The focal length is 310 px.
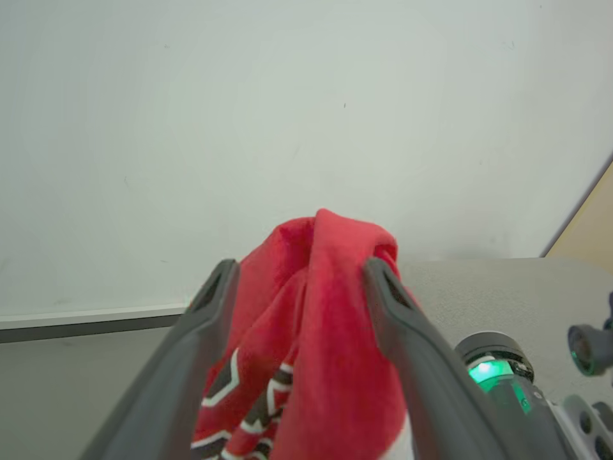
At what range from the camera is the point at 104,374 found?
0.637 m

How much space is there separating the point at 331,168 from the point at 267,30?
314 millimetres

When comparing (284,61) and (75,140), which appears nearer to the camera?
(75,140)

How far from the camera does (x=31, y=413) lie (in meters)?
0.520

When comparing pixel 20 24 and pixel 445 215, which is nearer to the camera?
pixel 20 24

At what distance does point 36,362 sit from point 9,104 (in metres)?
0.518

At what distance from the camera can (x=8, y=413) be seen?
0.507m

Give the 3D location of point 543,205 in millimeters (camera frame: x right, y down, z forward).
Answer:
(925, -96, 1232)

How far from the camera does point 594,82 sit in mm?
988

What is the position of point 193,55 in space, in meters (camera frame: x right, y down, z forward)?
(-0.188, -0.290, 0.518)

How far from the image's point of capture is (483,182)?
1048mm

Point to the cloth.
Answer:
(318, 288)

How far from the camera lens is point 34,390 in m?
0.558

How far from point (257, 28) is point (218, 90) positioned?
12.4 cm

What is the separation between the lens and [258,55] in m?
0.566

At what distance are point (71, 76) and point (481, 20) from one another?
0.861 m

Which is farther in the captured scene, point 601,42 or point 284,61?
point 601,42

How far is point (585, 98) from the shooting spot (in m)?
1.018
